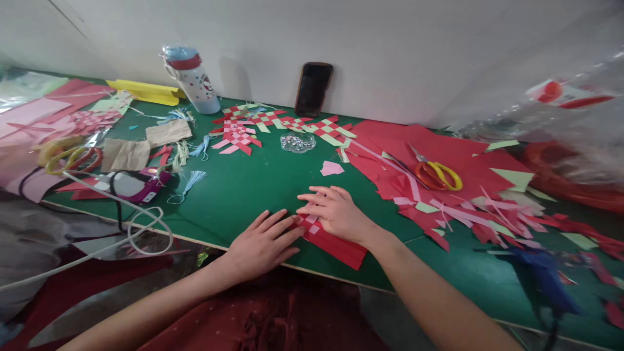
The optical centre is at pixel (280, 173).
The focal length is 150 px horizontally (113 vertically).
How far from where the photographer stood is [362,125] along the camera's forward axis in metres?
0.482

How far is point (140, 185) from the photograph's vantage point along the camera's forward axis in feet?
1.054

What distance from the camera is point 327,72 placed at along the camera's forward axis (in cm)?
39.3

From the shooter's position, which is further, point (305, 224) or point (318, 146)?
point (318, 146)

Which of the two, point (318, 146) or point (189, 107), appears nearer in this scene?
point (318, 146)

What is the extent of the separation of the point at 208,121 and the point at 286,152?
289mm

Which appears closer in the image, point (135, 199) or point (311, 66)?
point (135, 199)

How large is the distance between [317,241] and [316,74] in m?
0.526

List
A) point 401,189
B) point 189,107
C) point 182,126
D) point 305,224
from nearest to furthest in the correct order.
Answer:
point 305,224, point 401,189, point 182,126, point 189,107

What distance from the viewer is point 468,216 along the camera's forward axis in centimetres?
32.6

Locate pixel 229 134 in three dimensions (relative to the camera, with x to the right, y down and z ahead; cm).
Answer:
(-15.1, -15.2, 44.8)

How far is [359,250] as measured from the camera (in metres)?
0.282

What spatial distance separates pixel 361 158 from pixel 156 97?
703 mm

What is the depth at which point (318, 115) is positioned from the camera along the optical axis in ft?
1.629

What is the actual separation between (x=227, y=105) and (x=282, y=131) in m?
0.258

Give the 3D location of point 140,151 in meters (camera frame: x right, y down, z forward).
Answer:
(-0.367, -0.078, 0.400)

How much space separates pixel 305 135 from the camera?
450 millimetres

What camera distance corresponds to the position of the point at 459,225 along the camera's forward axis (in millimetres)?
317

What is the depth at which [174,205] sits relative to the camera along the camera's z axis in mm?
333

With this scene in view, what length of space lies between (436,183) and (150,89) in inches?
35.76

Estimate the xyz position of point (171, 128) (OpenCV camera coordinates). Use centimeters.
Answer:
(-33.0, -18.3, 46.1)

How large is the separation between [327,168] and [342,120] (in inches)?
9.67

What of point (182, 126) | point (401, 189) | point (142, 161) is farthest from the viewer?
point (182, 126)
